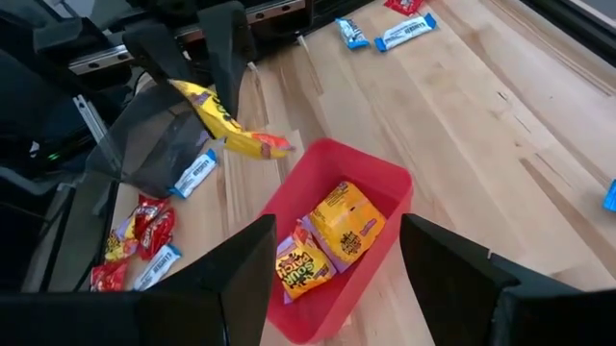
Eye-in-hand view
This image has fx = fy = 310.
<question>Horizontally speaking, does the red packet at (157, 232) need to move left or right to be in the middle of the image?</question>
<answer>right</answer>
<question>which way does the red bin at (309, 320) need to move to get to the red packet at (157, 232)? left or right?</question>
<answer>left</answer>
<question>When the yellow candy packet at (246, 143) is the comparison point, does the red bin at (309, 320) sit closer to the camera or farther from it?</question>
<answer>farther</answer>
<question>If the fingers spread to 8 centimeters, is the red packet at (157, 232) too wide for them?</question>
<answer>nope</answer>
